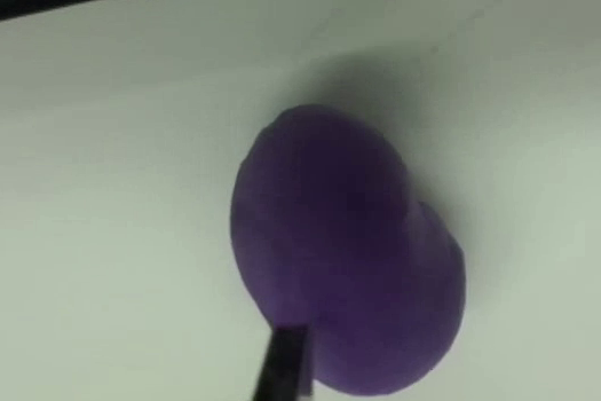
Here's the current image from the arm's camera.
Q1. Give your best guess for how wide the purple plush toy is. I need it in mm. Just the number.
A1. 55

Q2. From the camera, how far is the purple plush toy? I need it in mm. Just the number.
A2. 223

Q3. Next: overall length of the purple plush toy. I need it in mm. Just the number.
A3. 85

